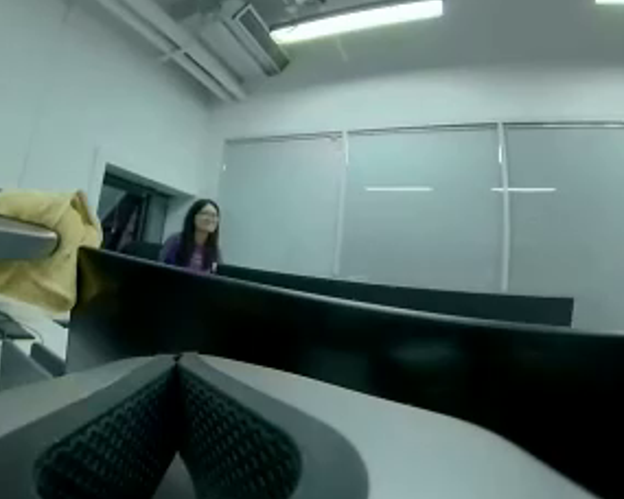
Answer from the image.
farther of the spot at x=31, y=77 and the spot at x=399, y=130 = The spot at x=399, y=130.
sensor-to-spot at x=452, y=270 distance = 244 cm.
range to the spot at x=401, y=187 = 258 cm.
distance from the spot at x=452, y=270 to the spot at x=482, y=77 = 145 cm.
